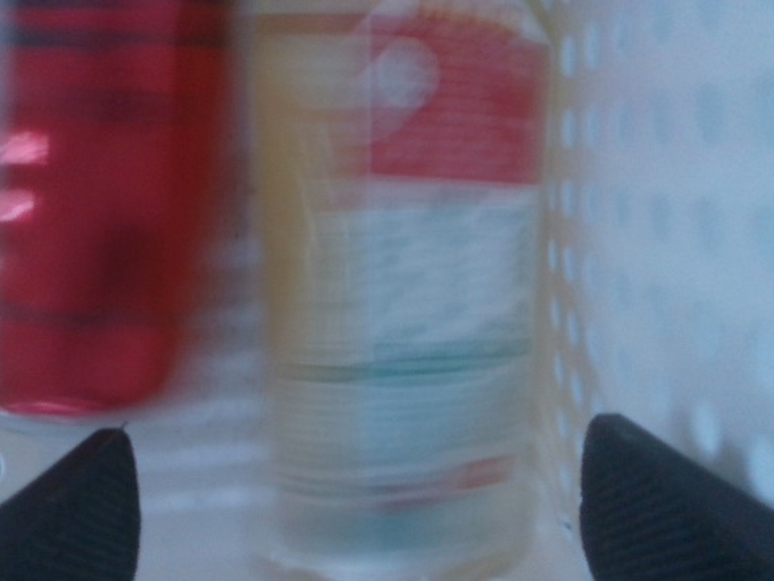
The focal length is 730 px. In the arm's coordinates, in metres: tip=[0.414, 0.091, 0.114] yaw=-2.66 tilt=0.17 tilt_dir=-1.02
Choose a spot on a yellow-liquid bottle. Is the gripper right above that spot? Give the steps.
Yellow-liquid bottle: at (407, 276)
Going straight down, the gripper lands at: (353, 354)
Gap right in the image ≈ 0.015 m
Gap up in the image ≈ 0.019 m
Image right, in the arm's axes = (cos(yaw), sin(yaw)) = (cos(-2.66), sin(-2.66)) = (-0.886, -0.463)
Image up, in the arm's axes = (-sin(yaw), cos(yaw)) = (0.463, -0.886)
Move = gap right × image right + gap up × image up = 0.015 × (-0.886, -0.463) + 0.019 × (0.463, -0.886) = (-0.004, -0.024) m
Target = tip + move = (0.414, 0.091) + (-0.004, -0.024) = (0.410, 0.067) m
Distance to move = √((-0.004)² + (-0.024)²) = 0.024 m
Lined up (within 0.02 m)? 0.024 ≥ 0.02, so no
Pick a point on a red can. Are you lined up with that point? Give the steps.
Red can: at (83, 210)
Going straight down, the gripper lands at: (353, 354)
Gap right in the image ≈ -0.066 m
Gap up in the image ≈ 0.039 m
Image right, in the arm's axes = (cos(yaw), sin(yaw)) = (cos(-2.66), sin(-2.66)) = (-0.886, -0.463)
Image up, in the arm's axes = (-sin(yaw), cos(yaw)) = (0.463, -0.886)
Move = gap right × image right + gap up × image up = -0.066 × (-0.886, -0.463) + 0.039 × (0.463, -0.886) = (0.077, -0.004) m
Target = tip + move = (0.414, 0.091) + (0.077, -0.004) = (0.491, 0.087) m
Distance to move = √(0.077² + (-0.004)²) = 0.077 m
Lined up (within 0.02 m)? 0.077 ≥ 0.02, so no
